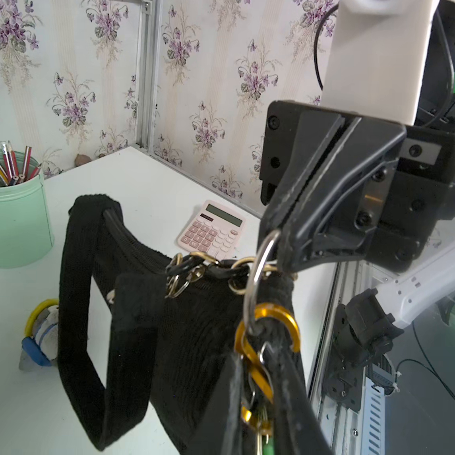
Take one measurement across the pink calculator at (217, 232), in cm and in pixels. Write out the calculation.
True size ≈ 12.0 cm
Endpoints: (190, 222), (238, 240)
Size in the image = √((238 - 190)² + (240 - 222)²) = 51 px
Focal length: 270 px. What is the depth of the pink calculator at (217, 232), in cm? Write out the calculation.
Depth = focal length × true size / size in the image = 270 × 12.0 / 51 = 63.5 cm
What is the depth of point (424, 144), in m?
0.124
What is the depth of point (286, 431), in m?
0.064
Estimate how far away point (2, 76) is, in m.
0.502
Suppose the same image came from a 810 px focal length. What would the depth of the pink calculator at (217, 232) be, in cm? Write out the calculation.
Depth = focal length × true size / size in the image = 810 × 12.0 / 51 = 190.6 cm
